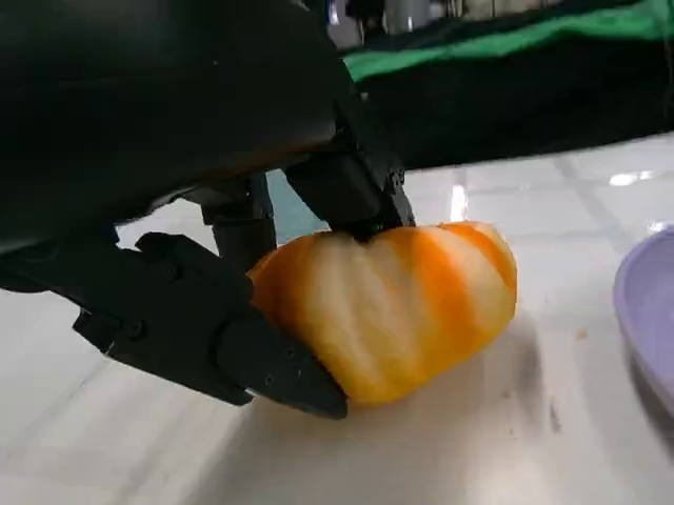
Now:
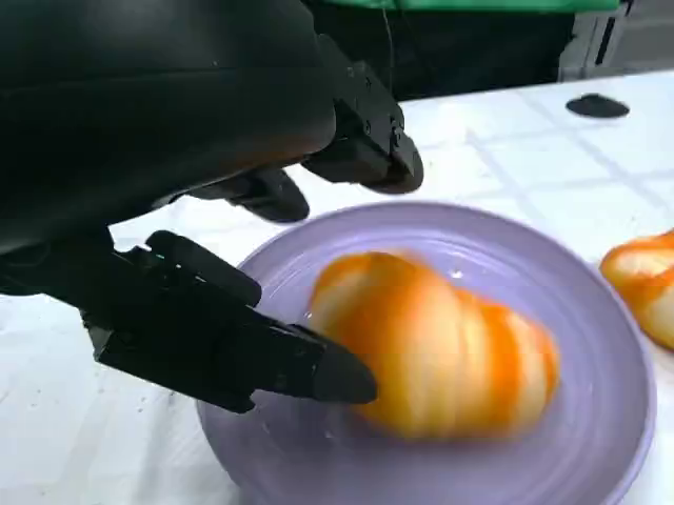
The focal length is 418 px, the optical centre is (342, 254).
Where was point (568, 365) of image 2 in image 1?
out of view
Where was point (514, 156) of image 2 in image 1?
out of view
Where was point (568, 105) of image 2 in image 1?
out of view
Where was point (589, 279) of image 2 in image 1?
out of view
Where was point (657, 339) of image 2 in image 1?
out of view
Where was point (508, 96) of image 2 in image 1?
out of view
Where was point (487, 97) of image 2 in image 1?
out of view
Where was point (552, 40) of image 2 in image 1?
out of view
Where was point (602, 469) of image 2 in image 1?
out of view
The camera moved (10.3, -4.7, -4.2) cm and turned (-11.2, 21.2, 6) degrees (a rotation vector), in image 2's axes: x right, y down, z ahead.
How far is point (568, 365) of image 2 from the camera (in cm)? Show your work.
Match in image 1: out of view, so can't triangulate
Estimated depth ≈ 18.6 cm
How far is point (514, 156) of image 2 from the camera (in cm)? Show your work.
Match in image 1: out of view, so can't triangulate
Estimated depth ≈ 35.5 cm
